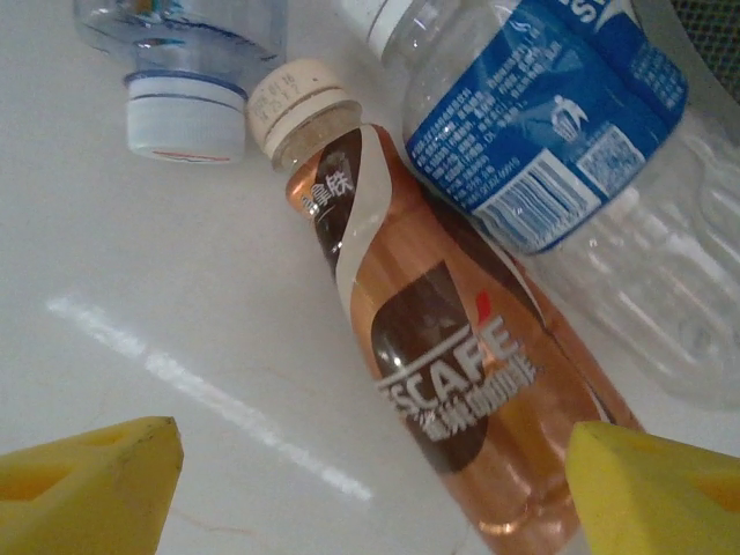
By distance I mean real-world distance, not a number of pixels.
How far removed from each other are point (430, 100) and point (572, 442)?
84 millimetres

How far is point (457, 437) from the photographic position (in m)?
0.115

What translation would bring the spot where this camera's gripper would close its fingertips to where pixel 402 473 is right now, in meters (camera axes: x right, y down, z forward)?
(0.012, 0.040, 0.075)

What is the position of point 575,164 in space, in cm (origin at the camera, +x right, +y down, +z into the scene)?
(4.8, -2.6, 10.4)

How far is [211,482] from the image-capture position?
0.167m

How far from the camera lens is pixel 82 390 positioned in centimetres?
16.2

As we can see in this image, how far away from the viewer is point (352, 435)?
6.56 inches

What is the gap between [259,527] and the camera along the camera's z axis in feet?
0.557

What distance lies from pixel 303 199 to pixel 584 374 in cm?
9.0

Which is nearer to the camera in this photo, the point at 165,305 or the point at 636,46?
the point at 636,46

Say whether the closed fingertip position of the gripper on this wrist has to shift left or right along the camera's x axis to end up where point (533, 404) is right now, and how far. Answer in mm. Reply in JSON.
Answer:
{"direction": "right", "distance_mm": 40}

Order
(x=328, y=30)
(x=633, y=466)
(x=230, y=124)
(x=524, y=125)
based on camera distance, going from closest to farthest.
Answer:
1. (x=633, y=466)
2. (x=524, y=125)
3. (x=230, y=124)
4. (x=328, y=30)

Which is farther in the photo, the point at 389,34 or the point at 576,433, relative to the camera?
the point at 389,34

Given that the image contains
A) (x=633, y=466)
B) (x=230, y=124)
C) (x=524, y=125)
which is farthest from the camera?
(x=230, y=124)

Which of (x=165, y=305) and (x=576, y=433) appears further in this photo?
(x=165, y=305)

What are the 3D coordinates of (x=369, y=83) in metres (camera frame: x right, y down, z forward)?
(0.001, -0.066, 0.155)

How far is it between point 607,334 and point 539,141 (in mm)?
66

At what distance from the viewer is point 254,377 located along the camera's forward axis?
0.164m

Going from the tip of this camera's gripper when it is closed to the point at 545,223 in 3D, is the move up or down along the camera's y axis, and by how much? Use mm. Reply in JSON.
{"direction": "up", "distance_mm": 47}

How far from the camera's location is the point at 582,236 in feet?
0.369

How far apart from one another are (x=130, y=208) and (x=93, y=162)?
0.020m

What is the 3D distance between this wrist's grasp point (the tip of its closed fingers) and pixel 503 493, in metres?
0.044

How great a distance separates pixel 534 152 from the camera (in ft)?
0.343

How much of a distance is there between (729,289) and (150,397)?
0.596 feet

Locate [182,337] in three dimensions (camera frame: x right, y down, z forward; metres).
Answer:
(-0.066, 0.021, 0.161)

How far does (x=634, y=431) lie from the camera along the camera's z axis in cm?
8.4

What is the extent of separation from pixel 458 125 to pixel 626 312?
0.225 feet
